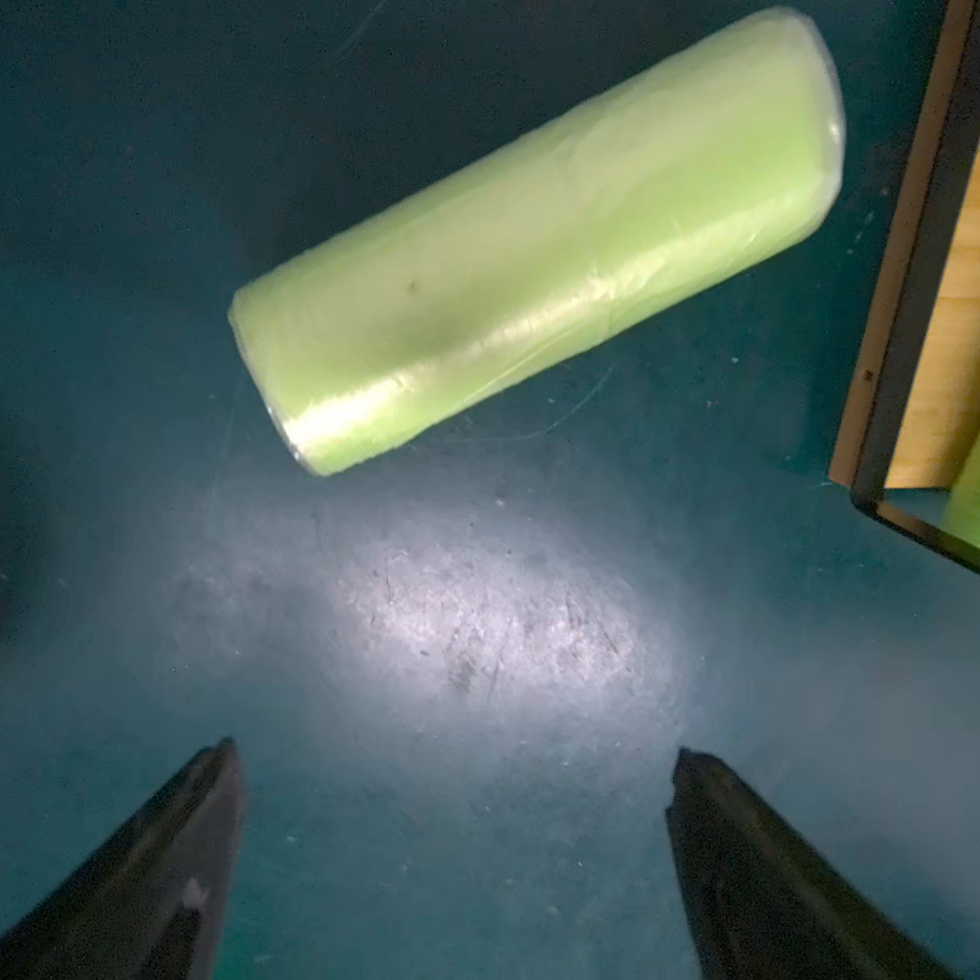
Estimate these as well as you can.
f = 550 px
**Okay, and how long is the light green roll @ column 688, row 171?
A: 0.068 metres B: 0.138 metres**
B: 0.138 metres

**Find the distance between the light green roll @ column 688, row 171 and the camera.
A: 0.018 metres B: 0.118 metres C: 0.034 metres D: 0.063 metres**
B: 0.118 metres

